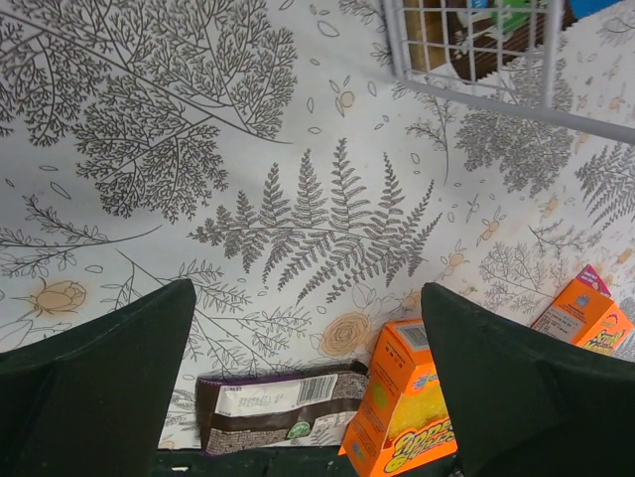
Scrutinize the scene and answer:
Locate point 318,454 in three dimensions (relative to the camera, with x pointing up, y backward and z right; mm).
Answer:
(-187, -341, 8)

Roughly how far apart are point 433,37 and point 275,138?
0.080m

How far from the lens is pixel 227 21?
149mm

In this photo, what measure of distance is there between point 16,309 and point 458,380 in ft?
0.596

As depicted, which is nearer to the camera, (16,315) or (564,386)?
(564,386)

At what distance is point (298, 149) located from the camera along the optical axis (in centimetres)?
18.8

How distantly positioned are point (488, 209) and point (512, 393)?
0.214 m

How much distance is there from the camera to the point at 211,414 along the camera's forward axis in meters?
0.241

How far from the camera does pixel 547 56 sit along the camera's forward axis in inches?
4.50

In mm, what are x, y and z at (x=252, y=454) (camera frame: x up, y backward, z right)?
(-165, -300, -44)

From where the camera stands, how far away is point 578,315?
1.200 feet

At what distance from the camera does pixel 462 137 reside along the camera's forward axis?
229 mm

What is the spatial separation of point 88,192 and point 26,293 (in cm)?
5.5

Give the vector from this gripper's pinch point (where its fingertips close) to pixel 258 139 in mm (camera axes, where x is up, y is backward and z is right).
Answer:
(65, -28, -22)

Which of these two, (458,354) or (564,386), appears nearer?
(564,386)

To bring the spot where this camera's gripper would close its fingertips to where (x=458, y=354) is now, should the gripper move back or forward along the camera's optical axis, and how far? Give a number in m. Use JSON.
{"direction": "back", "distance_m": 0.039}

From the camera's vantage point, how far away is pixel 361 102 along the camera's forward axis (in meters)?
0.190

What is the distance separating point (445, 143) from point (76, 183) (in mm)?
190

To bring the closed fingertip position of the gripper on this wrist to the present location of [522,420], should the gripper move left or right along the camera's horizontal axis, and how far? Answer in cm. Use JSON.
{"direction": "right", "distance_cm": 4.4}

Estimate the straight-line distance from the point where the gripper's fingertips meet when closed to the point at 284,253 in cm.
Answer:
6.8

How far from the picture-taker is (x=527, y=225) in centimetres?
30.2

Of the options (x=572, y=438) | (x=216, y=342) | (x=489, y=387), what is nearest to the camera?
(x=572, y=438)

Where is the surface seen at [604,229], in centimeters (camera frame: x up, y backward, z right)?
(1.2, -35.9, 27.5)

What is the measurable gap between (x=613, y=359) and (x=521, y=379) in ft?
0.061

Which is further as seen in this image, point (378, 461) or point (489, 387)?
point (378, 461)

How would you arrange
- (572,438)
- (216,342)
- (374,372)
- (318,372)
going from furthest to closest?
(374,372) > (318,372) > (216,342) > (572,438)

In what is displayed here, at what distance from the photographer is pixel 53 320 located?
0.179 m
